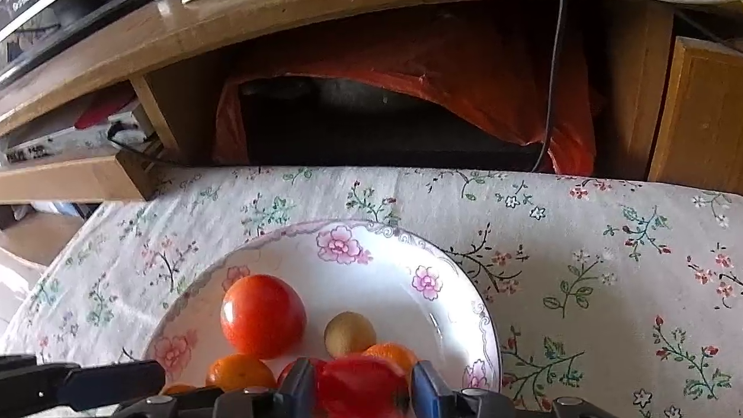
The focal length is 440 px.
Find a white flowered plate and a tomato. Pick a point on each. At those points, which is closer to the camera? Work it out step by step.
White flowered plate: pixel (378, 271), depth ≈ 23.7 cm
Tomato: pixel (263, 315), depth ≈ 20.9 cm
Depths: 20.9 < 23.7
Answer: tomato
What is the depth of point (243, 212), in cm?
33.1
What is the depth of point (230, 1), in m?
0.28
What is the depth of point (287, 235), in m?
0.25
